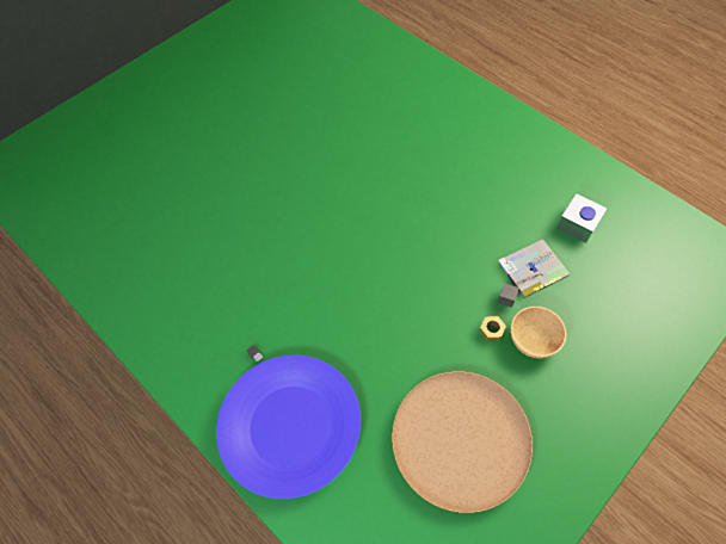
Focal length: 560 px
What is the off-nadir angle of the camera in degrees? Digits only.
30
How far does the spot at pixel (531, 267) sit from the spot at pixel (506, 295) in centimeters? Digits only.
9
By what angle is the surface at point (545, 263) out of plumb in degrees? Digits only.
90
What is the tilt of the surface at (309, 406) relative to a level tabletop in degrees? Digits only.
0
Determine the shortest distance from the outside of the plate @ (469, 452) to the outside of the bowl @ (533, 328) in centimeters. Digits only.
7
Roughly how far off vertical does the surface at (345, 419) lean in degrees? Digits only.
64
